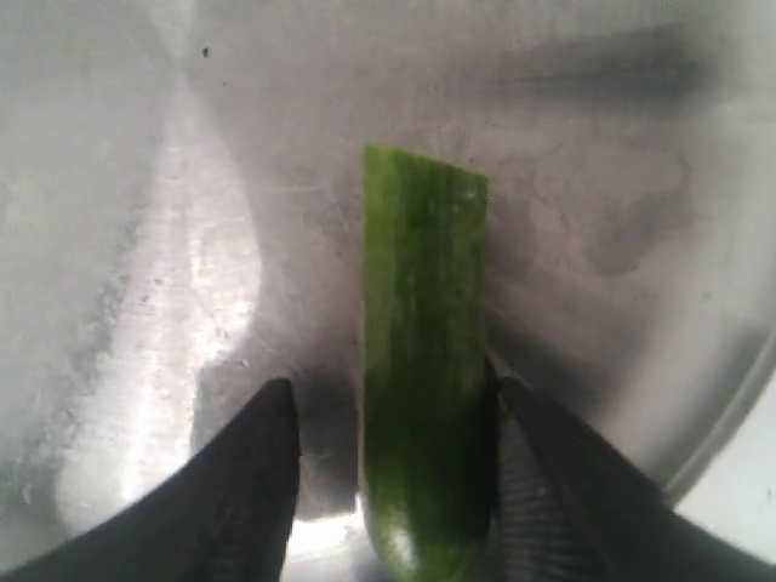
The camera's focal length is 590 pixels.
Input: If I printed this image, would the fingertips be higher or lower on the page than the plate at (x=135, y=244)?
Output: Lower
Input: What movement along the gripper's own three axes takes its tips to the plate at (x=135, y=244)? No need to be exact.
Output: Left 54 mm / up 32 mm / forward 18 mm
